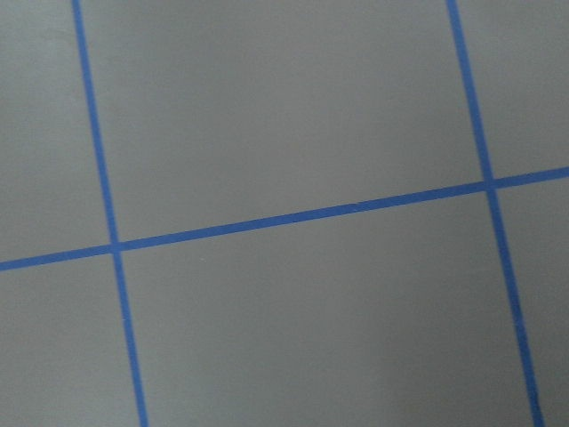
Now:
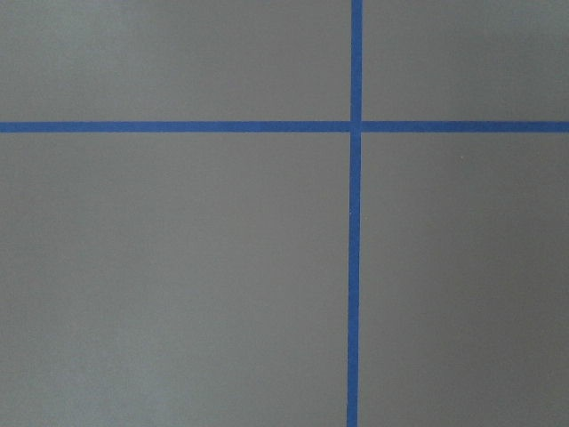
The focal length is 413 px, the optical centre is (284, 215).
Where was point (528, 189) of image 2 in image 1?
[260, 277]
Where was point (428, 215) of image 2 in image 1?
[184, 311]
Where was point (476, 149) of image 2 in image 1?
[213, 250]
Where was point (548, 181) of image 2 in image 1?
[274, 266]
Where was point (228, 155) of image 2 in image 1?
[23, 287]
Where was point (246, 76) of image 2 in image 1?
[28, 221]
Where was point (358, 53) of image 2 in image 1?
[109, 189]
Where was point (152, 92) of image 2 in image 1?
out of view
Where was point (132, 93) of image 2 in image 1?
out of view
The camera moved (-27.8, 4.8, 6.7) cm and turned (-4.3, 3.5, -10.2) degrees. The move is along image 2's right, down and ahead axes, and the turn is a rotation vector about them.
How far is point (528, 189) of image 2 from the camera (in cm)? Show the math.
Same point in image 1: (260, 277)
Lens distortion: small
Without the rotation = (260, 277) rotated by (4.3, -3.5, 10.2) degrees = (227, 239)
Parallax in x = 227 - 528 = -301 px
Pixels from centre = 227 - 284 = -57 px
Depth = (focal length * move right - pixels from centre * move ahead) / parallax = (413 * (-27.8) - (-57) * 6.7) / (-301) = (-11481.4 - (-381.9)) / (-301) = -11099.5 / (-301) = 36.9 cm
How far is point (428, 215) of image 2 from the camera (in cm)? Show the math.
Same point in image 1: (184, 311)
Lens distortion: small
Without the rotation = (184, 311) rotated by (4.3, -3.5, 10.2) degrees = (146, 259)
Parallax in x = 146 - 428 = -282 px
Pixels from centre = 146 - 284 = -138 px
Depth = (focal length * move right - pixels from centre * move ahead) / parallax = (413 * (-27.8) - (-138) * 6.7) / (-282) = (-11481.4 - (-924.6)) / (-282) = -10556.8 / (-282) = 37.4 cm
